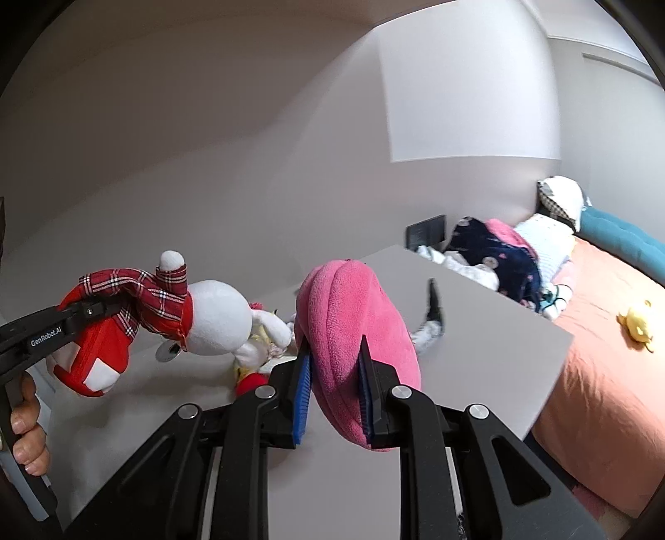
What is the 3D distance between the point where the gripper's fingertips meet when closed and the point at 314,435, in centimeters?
19.5

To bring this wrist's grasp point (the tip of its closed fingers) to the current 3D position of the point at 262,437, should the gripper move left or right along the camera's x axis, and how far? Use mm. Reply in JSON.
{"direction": "left", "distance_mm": 23}

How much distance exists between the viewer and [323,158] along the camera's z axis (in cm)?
45.9

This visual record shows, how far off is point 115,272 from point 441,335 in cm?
41.7

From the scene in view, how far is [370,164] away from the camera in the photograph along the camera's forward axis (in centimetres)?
51.9

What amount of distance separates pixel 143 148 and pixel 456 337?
0.581m

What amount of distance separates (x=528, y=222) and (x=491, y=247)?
59.1cm

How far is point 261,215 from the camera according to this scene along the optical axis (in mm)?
444

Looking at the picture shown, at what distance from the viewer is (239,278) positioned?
1.545ft

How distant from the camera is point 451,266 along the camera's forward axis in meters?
0.617

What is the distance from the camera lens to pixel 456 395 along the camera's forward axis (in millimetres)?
274

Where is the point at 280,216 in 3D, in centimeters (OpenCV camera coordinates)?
(-10.2, -12.1, 46.5)

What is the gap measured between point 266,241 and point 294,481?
40.1 cm

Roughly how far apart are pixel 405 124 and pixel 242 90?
1.269 feet

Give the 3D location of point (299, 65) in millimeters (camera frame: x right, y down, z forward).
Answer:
(-65, -396, 343)

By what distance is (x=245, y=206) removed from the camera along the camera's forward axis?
0.421m

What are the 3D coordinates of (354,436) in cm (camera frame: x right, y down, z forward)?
(0.9, 7.1, 10.0)

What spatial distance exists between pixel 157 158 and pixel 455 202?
2.663ft

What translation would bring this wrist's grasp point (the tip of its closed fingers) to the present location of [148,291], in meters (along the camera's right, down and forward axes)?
(-0.148, -0.028, 0.033)

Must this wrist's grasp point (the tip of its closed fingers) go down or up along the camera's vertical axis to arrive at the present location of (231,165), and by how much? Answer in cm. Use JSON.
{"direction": "up", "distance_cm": 23.3}

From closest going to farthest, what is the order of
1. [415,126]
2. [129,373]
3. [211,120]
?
[211,120]
[129,373]
[415,126]

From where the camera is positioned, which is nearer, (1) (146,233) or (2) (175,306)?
(2) (175,306)

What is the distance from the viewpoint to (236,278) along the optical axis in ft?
1.534

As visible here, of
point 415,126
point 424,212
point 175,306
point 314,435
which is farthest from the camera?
point 424,212

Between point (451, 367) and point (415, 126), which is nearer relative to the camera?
point (451, 367)

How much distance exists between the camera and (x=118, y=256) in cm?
32.4

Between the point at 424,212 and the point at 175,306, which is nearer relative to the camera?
the point at 175,306
